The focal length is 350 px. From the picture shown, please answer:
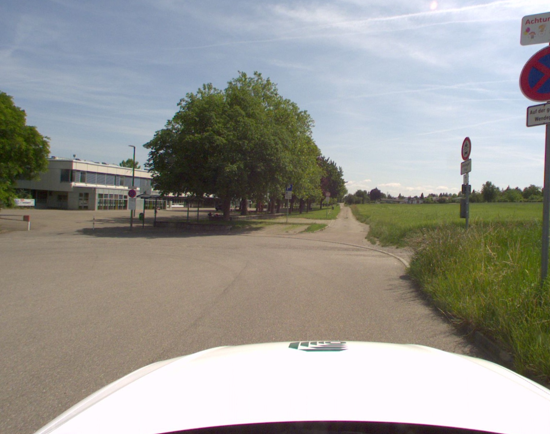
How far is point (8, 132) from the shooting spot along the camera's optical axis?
2335cm

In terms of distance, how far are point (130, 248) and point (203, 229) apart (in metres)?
10.5

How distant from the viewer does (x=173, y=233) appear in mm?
24751

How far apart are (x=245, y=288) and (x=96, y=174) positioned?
66546mm

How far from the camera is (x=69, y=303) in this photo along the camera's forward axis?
6.48m

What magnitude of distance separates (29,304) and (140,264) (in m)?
4.63

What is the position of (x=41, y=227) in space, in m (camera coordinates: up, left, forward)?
(-0.72, 17.27, 28.57)

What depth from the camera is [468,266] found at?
192 inches

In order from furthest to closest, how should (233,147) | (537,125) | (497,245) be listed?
1. (233,147)
2. (497,245)
3. (537,125)

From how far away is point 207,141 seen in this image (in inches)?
939

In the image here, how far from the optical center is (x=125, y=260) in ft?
39.8

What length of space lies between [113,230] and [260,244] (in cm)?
1515

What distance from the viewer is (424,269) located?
638 cm

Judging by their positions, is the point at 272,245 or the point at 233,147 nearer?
the point at 272,245

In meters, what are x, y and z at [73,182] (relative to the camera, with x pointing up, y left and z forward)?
(5.69, 32.63, 61.85)

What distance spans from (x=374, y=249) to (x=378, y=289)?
7305 millimetres

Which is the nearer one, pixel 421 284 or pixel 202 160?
pixel 421 284

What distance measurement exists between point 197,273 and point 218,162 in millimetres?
15013

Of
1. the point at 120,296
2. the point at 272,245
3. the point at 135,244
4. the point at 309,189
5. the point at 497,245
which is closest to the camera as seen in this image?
the point at 497,245

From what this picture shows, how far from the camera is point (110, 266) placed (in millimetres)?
10925

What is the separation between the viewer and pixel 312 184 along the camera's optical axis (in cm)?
4924

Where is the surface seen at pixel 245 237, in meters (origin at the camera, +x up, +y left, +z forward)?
(-1.18, 1.59, 21.15)

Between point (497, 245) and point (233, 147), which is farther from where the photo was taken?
point (233, 147)
